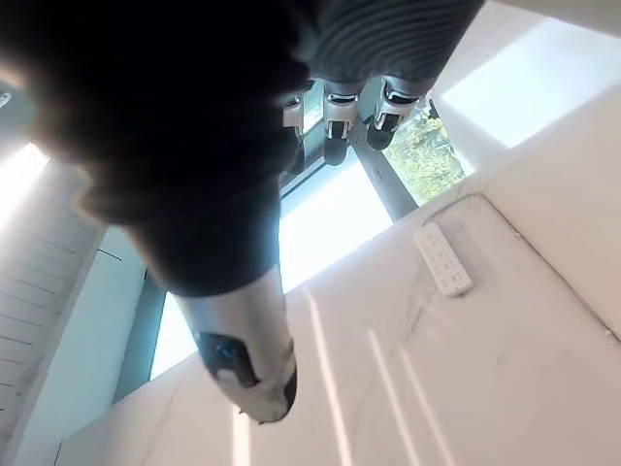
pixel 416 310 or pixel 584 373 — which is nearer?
pixel 584 373

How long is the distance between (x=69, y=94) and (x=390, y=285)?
0.817 meters

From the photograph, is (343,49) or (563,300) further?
(563,300)

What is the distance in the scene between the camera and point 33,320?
150.2 centimetres

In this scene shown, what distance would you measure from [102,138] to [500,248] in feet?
2.611

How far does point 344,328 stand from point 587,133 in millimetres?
687

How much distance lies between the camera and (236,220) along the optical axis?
5.5cm

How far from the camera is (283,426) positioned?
32.28 inches

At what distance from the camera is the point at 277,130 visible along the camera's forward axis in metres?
0.064

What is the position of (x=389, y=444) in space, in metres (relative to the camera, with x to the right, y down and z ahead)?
(0.190, 0.434, 0.640)

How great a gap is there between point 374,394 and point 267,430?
350 millimetres

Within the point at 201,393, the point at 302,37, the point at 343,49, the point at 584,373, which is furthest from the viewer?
the point at 201,393

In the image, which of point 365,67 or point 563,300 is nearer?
point 365,67

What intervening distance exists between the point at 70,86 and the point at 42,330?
2024mm

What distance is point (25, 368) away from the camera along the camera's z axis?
1.398 meters

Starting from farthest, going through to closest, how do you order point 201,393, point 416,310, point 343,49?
1. point 201,393
2. point 416,310
3. point 343,49

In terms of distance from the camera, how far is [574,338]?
529 mm

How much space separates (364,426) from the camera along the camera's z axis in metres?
0.689

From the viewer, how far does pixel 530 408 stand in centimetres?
52.9

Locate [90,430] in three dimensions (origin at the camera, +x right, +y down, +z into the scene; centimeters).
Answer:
(-91.4, 80.1, 125.7)

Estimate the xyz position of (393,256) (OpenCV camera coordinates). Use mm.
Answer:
(259, 33, 836)

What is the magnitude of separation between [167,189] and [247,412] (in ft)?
0.186

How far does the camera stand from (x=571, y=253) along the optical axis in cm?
58.3
